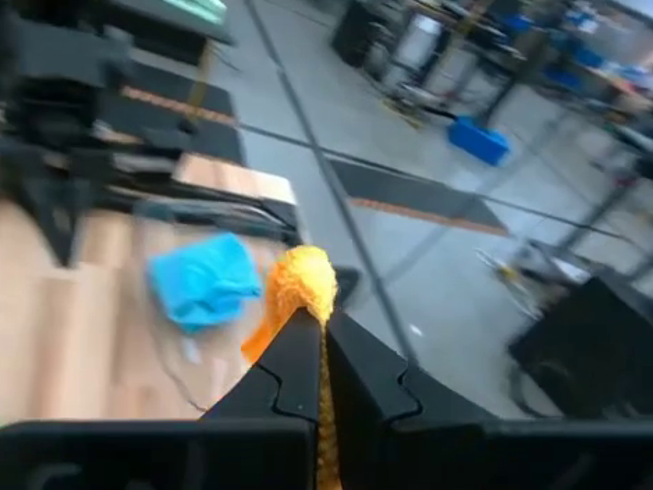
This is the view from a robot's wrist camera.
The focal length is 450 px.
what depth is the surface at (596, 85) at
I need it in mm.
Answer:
5226 mm
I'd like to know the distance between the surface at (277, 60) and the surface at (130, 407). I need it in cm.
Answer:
386.9 cm
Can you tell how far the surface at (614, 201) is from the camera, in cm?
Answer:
291.1 cm
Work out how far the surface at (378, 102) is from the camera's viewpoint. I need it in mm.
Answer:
4224 mm
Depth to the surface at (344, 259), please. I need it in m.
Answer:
2.207 m
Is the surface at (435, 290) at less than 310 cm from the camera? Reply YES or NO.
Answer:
YES
